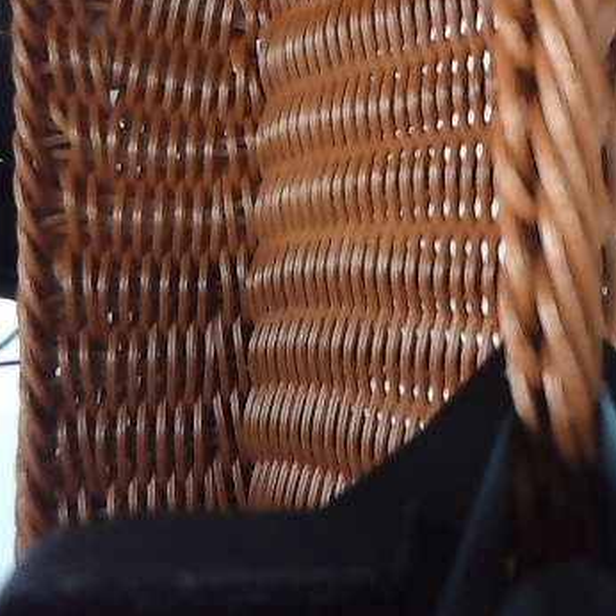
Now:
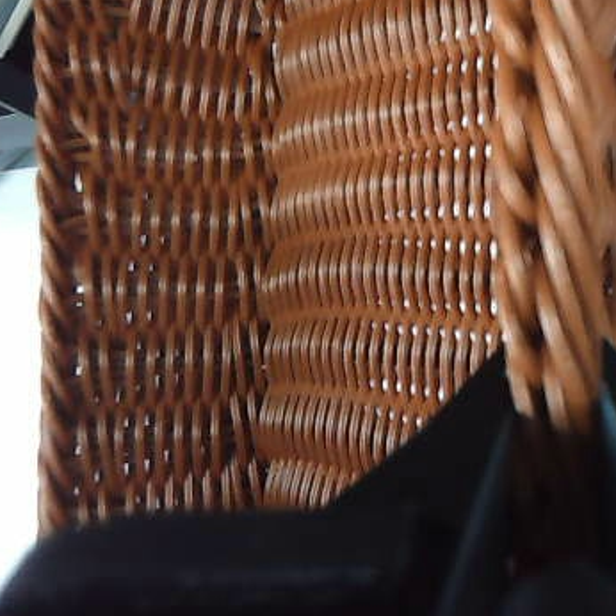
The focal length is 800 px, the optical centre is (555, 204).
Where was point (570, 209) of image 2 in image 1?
moved
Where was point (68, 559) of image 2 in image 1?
on the gripper
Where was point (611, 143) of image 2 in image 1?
moved
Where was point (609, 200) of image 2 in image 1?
moved
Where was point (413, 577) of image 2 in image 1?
on the gripper
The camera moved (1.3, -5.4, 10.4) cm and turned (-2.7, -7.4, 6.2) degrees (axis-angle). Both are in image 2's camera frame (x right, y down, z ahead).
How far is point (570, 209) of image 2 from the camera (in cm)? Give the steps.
Match in image 1: it moved, so can't triangulate
Depth ≈ 10.8 cm
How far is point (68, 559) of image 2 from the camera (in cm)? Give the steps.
Match in image 1: it moves with the camera, so can't triangulate
Depth ≈ 5.4 cm
